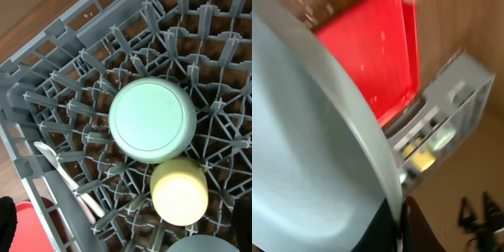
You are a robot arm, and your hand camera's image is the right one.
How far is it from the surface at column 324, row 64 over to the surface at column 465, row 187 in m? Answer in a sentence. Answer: A string stretched from the surface at column 324, row 64 to the surface at column 465, row 187 would measure 0.877 m.
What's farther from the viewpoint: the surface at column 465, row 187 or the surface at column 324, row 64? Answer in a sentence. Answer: Seen from the camera, of the surface at column 465, row 187 and the surface at column 324, row 64 the further one is the surface at column 465, row 187.
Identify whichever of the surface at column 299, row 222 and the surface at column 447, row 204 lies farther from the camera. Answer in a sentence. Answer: As for the surface at column 299, row 222 and the surface at column 447, row 204, the farther away is the surface at column 447, row 204.
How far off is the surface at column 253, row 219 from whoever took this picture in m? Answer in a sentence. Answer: From the viewpoint of this photo, the surface at column 253, row 219 is 0.160 m away.
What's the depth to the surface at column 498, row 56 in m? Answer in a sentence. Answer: Along the camera's viewing axis, the surface at column 498, row 56 is 0.657 m out.
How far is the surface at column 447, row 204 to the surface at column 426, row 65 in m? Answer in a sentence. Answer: The direct distance between the surface at column 447, row 204 and the surface at column 426, row 65 works out to 0.567 m.
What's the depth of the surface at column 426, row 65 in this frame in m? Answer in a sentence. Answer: The surface at column 426, row 65 has a depth from the camera of 0.502 m.
